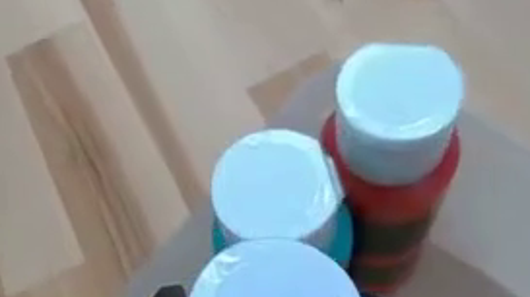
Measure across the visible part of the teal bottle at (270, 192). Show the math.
True size: about 2.7 cm
Edge pixels: (212, 187), (342, 199)
Size in the image = sqrt((342 - 212)^2 + (199 - 187)^2) = 131 px
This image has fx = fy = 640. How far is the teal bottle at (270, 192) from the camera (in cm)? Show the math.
Distance = focal length * true size / size in the image = 640 * 2.7 / 131 = 13.2 cm
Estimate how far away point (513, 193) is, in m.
0.23
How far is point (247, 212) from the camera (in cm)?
12.8
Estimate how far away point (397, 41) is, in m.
0.26
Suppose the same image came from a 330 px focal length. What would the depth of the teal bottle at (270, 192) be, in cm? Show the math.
Distance = focal length * true size / size in the image = 330 * 2.7 / 131 = 6.8 cm
